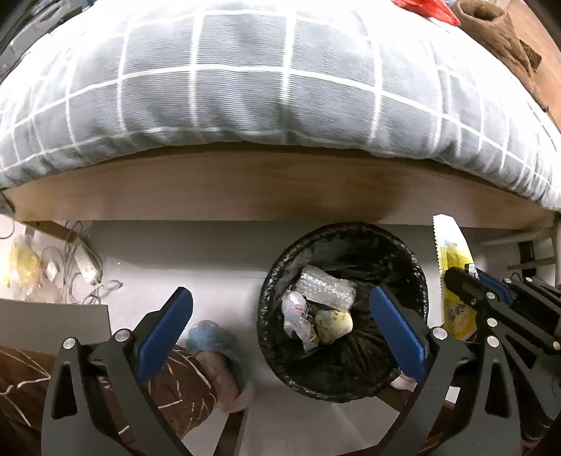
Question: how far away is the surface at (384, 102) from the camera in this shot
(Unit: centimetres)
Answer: That's 9.6 cm.

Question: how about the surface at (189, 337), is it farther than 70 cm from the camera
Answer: no

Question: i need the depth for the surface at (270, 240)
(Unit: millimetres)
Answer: It's roughly 571 mm from the lens.

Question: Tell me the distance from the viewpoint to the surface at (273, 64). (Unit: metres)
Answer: Roughly 0.086 m.

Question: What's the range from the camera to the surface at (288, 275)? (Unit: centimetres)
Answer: The surface at (288, 275) sits about 36.3 cm away.

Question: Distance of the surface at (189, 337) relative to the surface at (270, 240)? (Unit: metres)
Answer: Estimated: 0.324 m.

